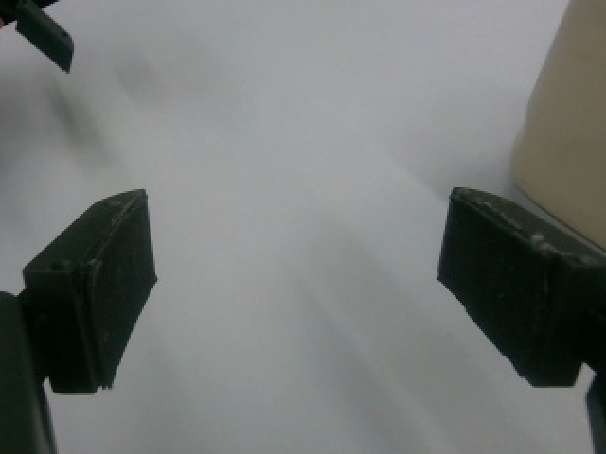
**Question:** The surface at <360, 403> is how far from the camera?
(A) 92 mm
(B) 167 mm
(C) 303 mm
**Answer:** B

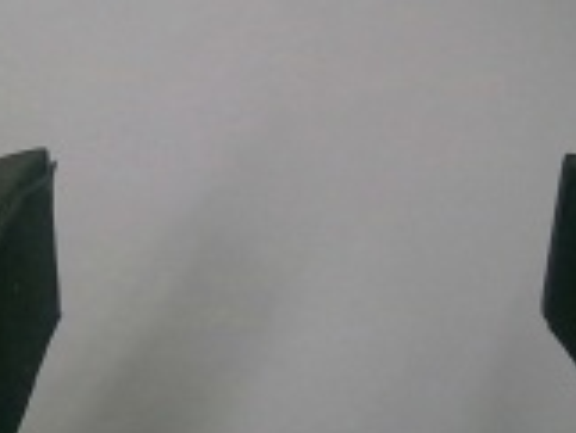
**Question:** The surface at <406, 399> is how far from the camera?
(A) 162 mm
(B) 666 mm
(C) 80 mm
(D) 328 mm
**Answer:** A

